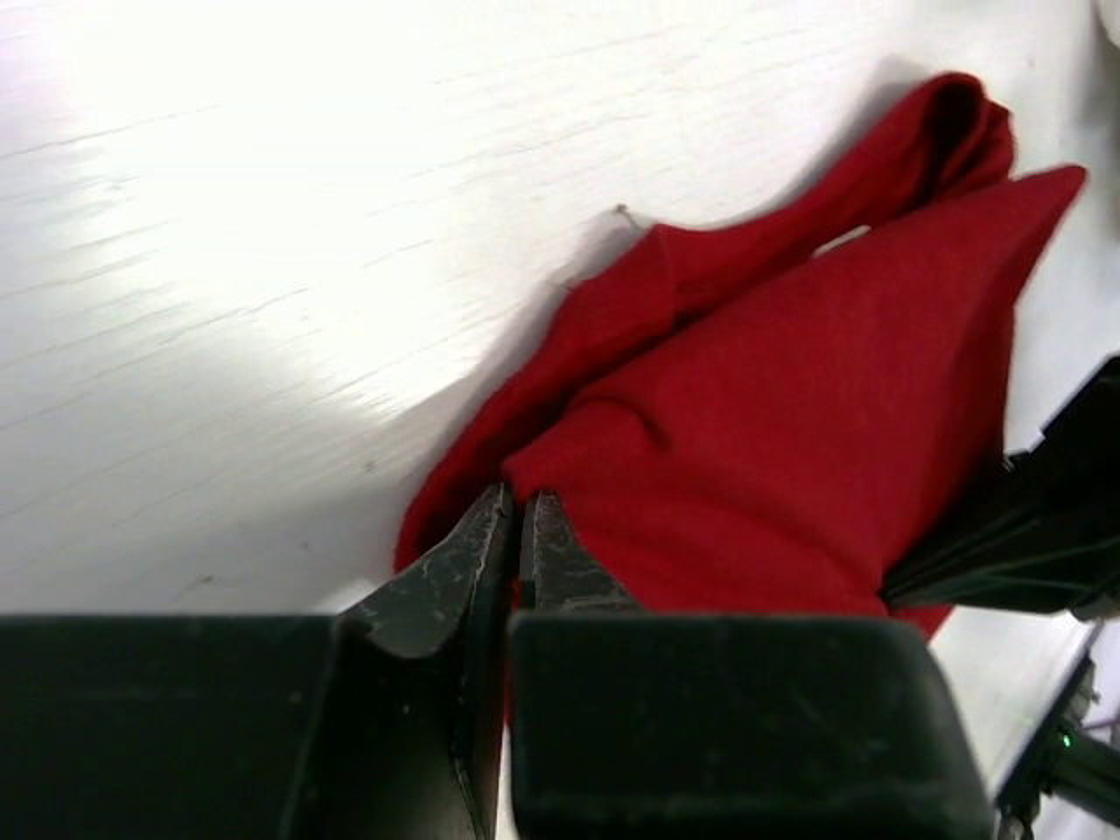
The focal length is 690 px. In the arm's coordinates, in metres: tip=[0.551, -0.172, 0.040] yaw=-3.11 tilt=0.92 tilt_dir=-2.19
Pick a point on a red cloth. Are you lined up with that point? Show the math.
Red cloth: at (753, 415)
Where the gripper would land, going straight down: (475, 484)
Error right in the image ~ 0.086 m
Error up in the image ~ 0.009 m
Image right, in the arm's axes = (cos(yaw), sin(yaw)) = (cos(-3.11), sin(-3.11)) = (-1.000, -0.032)
Image up, in the arm's axes = (-sin(yaw), cos(yaw)) = (0.032, -1.000)
Move = error right * image right + error up * image up = 0.086 * (-1.000, -0.032) + 0.009 * (0.032, -1.000) = (-0.086, -0.012) m
Goal = tip + move = (0.551, -0.172) + (-0.086, -0.012) = (0.465, -0.184) m
Distance to move = sqrt((-0.086)**2 + (-0.012)**2) = 0.087 m
Lined up (within 0.02 m)? 0.087 >= 0.02, so no
